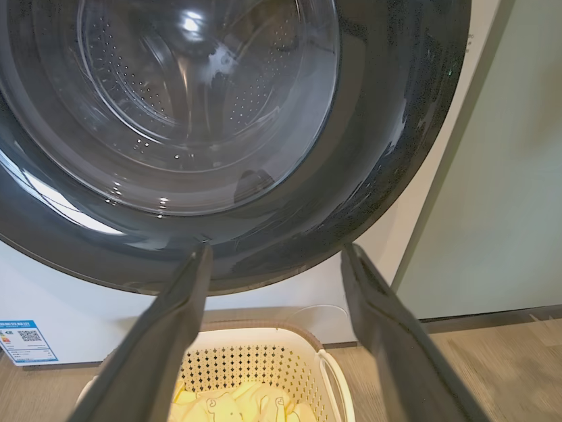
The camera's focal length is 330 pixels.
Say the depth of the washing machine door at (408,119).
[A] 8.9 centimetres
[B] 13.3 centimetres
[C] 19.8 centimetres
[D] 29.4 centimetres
[D]

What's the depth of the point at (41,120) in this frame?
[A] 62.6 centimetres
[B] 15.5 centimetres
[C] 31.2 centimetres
[C]

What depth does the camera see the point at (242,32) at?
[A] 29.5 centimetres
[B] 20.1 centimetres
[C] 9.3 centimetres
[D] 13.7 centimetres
[A]

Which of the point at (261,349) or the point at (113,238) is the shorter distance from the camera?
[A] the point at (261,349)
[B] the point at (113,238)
[B]

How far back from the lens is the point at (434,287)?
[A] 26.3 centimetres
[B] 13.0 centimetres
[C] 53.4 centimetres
[C]

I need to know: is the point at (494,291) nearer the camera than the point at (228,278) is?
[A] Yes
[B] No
[B]

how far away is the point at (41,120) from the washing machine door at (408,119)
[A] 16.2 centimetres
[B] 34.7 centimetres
[B]

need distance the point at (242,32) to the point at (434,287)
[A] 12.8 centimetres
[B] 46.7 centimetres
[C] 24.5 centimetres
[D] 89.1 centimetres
[B]

